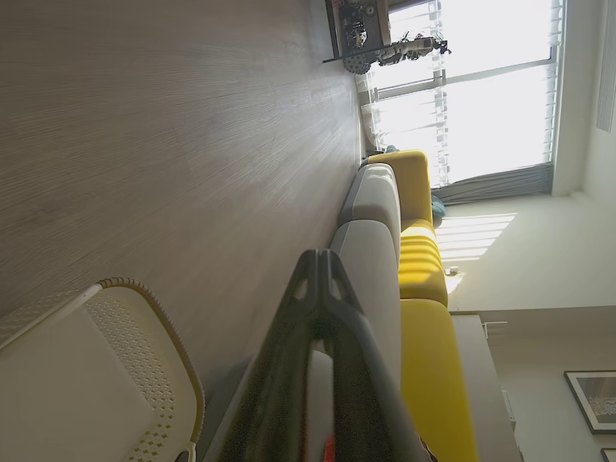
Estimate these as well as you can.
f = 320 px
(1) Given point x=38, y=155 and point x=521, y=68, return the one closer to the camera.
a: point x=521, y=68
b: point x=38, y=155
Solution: b
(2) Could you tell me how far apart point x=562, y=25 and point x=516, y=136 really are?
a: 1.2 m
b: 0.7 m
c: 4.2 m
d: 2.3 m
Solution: a
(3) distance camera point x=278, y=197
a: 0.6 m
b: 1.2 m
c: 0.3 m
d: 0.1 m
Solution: b
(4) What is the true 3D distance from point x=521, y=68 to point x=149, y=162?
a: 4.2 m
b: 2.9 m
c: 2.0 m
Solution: a
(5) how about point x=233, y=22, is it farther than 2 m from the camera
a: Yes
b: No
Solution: b
